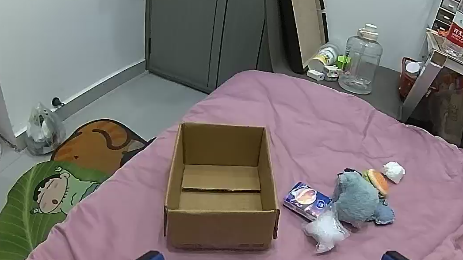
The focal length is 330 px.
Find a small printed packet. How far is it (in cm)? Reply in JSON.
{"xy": [308, 202], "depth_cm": 56.9}
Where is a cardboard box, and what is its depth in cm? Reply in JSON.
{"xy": [222, 198], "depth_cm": 56.6}
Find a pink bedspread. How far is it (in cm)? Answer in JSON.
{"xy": [457, 208], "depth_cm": 64.1}
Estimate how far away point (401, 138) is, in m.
0.80
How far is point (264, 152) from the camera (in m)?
0.57
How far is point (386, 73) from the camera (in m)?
1.23
